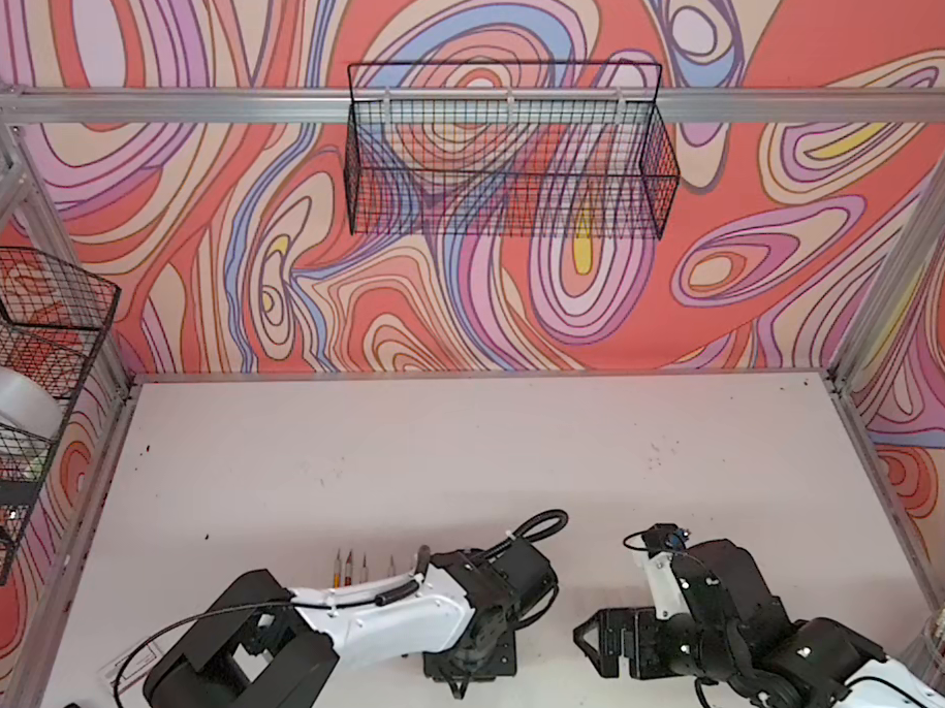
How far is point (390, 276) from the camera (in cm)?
112.8
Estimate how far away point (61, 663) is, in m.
0.936
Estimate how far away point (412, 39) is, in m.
0.881
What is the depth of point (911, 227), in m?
1.057
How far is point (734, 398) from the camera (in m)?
1.203
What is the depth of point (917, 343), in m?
1.082
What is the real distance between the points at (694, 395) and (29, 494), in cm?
96.1
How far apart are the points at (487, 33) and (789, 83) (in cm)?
37.4
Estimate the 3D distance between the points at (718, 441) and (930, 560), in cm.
32.9
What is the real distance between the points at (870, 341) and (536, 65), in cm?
69.1
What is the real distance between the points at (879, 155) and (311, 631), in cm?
96.0
